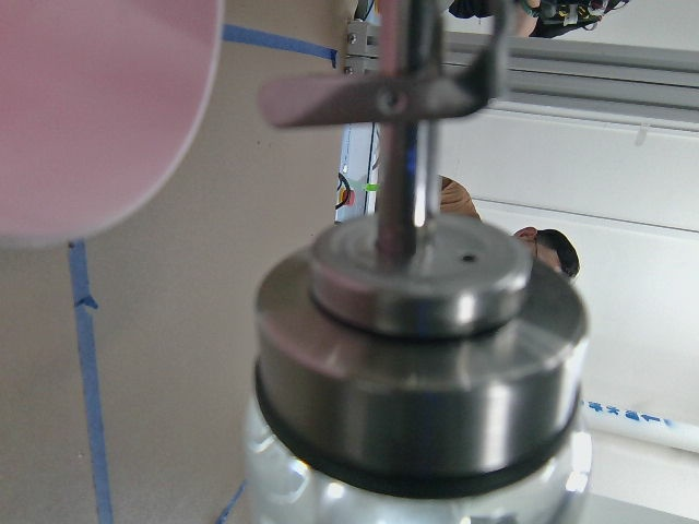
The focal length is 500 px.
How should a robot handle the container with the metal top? Grip the body firmly, keep it upright.
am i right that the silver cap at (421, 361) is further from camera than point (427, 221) No
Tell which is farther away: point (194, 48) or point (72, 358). point (72, 358)
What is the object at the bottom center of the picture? It is a clear bottle or jar with a silver metal lid and a metal spout on top.
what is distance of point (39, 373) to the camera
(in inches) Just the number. 8.8
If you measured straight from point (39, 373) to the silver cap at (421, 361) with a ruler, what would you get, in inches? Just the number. 6.8
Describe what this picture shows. A clear container with a shiny metal lid and spout is seen up close beside a pink rounded object, with a brown surface marked with blue tape and a person in the background.
